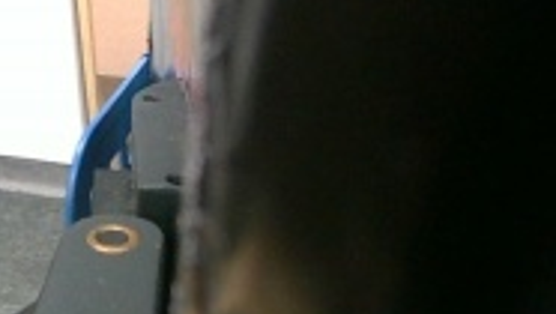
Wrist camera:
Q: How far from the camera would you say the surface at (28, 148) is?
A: I'd say 1.609 m.
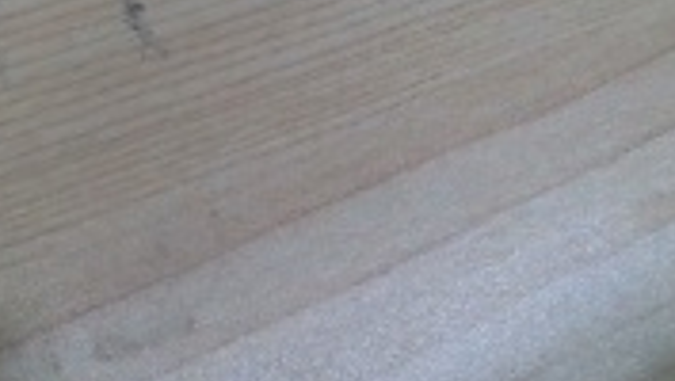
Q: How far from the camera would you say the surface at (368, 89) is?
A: I'd say 0.119 m.
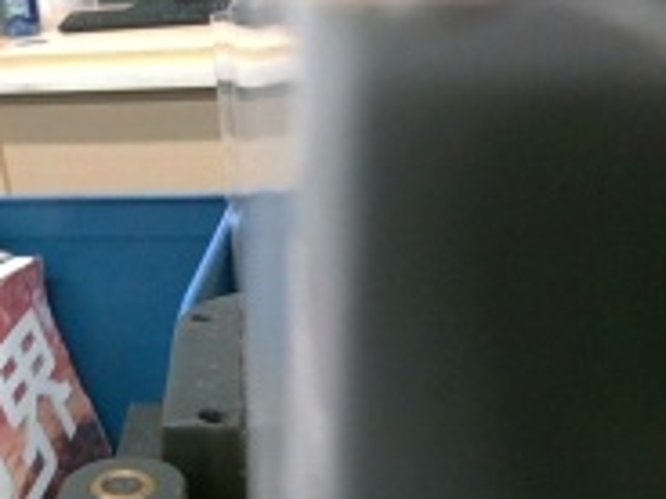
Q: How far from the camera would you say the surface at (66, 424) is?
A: I'd say 0.226 m.
